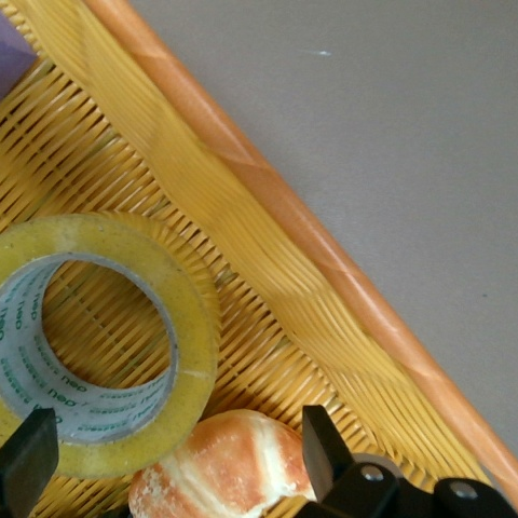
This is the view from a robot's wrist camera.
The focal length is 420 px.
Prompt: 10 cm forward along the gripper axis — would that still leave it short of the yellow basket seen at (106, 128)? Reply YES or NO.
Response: NO.

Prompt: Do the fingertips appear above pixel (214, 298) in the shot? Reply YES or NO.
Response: NO.

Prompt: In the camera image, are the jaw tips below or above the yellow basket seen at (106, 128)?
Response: In the camera image, the jaw tips are below the yellow basket seen at (106, 128).

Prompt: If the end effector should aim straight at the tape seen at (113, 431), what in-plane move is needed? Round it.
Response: 3 cm left and 1 cm down.

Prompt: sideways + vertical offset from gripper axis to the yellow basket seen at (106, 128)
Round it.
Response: 4 cm left and 12 cm up, roughly.

